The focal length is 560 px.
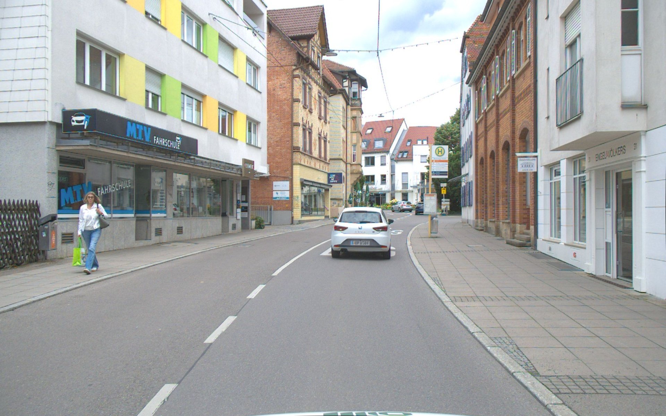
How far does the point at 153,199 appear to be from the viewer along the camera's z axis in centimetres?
1995

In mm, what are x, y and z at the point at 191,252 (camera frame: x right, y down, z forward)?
(-4617, 1431, 17628)

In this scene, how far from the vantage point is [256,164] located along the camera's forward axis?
3083 centimetres

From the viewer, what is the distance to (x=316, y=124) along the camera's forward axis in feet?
148

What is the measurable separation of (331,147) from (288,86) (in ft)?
53.2

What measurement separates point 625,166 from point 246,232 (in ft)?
64.5

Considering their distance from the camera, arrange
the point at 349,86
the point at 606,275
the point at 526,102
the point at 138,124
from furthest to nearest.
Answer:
1. the point at 349,86
2. the point at 526,102
3. the point at 138,124
4. the point at 606,275

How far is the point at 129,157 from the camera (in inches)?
668

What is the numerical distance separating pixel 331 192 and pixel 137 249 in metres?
37.9

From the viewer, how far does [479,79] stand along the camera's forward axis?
3049cm

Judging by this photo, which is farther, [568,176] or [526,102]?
[526,102]

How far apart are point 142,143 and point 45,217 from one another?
12.2ft

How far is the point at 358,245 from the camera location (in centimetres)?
1530

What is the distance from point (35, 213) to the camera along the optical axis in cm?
1418

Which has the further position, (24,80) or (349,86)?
(349,86)

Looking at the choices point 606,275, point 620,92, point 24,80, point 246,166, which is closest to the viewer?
point 620,92

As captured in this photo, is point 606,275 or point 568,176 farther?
point 568,176

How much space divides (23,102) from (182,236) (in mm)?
8633

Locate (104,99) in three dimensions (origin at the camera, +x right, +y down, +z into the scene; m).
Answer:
(-7.07, -3.02, 16.90)

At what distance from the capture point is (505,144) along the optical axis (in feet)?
76.6

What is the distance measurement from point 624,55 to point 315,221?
33.8m

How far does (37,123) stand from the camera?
47.9 feet

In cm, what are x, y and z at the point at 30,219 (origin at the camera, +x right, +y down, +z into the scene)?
(-774, 36, 1405)
